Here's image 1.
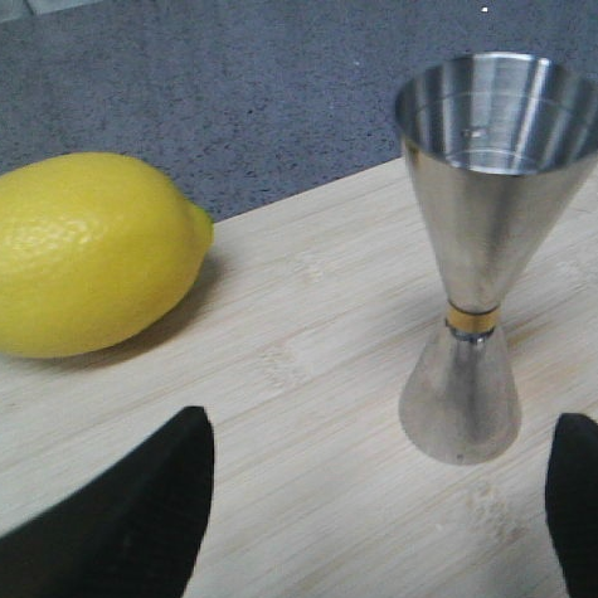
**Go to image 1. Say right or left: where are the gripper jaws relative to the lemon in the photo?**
right

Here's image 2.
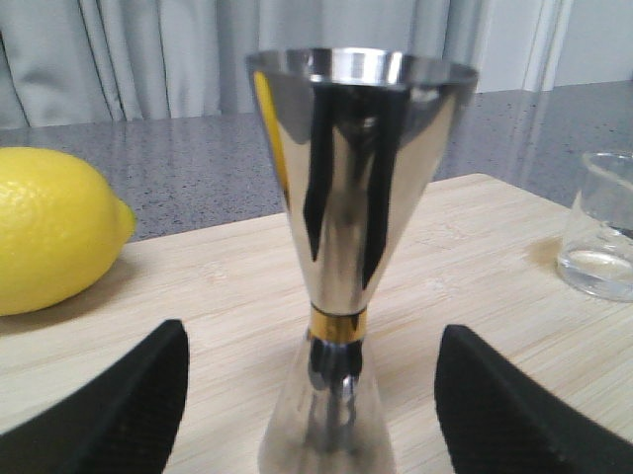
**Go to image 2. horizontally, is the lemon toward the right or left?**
left

